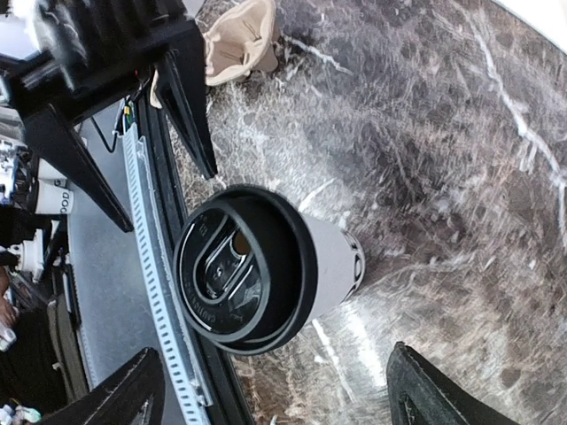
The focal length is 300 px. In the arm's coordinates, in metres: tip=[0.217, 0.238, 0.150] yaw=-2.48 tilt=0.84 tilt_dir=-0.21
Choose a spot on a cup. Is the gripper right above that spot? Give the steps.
Cup: at (260, 267)
Spot straight below the gripper: (387, 307)
Error right in the picture: about -0.019 m
Error up in the picture: about 0.034 m
Picture right, in the arm's axes = (cos(yaw), sin(yaw)) = (cos(-2.48), sin(-2.48)) = (-0.789, -0.614)
Picture up, in the arm's axes = (-sin(yaw), cos(yaw)) = (0.614, -0.789)
Move = error right * picture right + error up * picture up = -0.019 * (-0.789, -0.614) + 0.034 * (0.614, -0.789) = (0.036, -0.015) m
Target = tip + move = (0.217, 0.238) + (0.036, -0.015) = (0.253, 0.223) m
Distance to move = sqrt(0.036^2 + (-0.015)^2) = 0.039 m
Lined up (within 0.02 m)? 0.039 >= 0.02, so no
